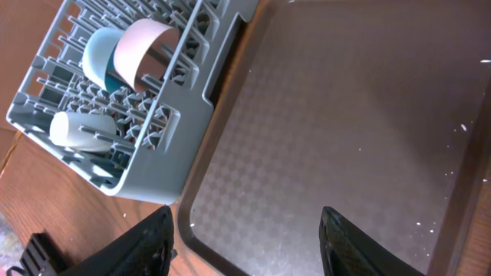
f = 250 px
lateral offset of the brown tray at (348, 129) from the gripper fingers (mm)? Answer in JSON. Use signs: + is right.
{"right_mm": 120}
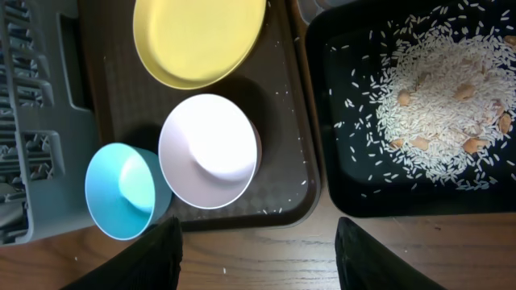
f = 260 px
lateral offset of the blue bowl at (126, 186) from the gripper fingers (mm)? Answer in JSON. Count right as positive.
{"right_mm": -185}
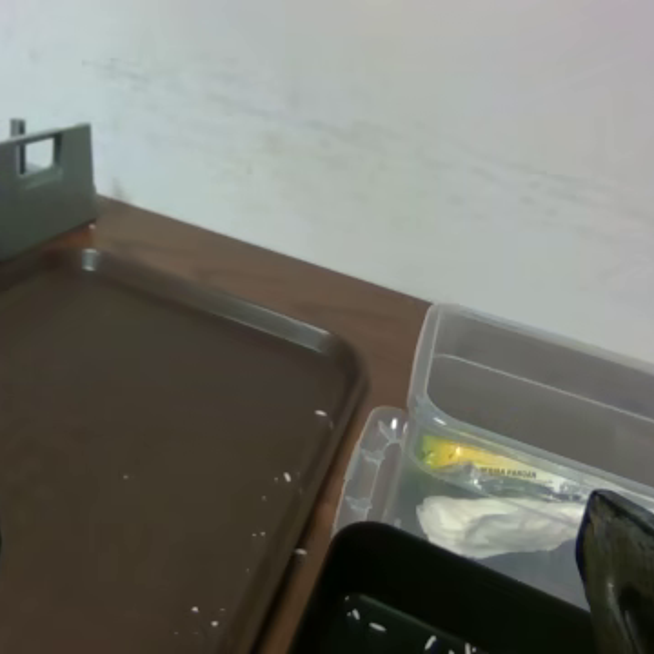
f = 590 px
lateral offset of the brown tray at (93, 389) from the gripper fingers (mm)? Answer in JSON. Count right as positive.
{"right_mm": -122}
